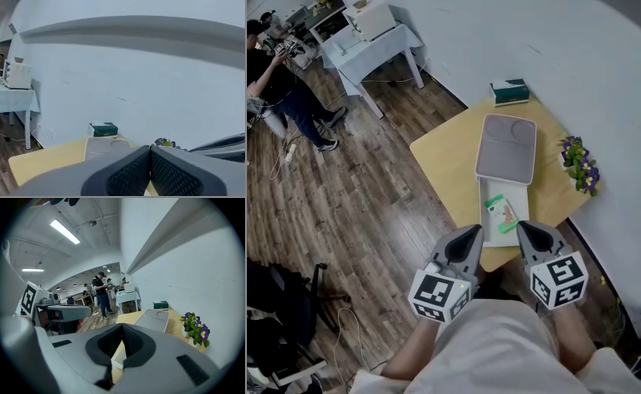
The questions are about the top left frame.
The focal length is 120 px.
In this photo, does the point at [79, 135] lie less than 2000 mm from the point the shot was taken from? yes
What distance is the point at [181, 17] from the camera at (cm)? about 45.0 cm
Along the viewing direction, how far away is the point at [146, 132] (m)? about 0.718 m
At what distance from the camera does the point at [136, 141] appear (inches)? about 29.6 in
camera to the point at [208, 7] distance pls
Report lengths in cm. about 36.9 cm
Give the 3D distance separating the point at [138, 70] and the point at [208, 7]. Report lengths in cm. about 52.5 cm
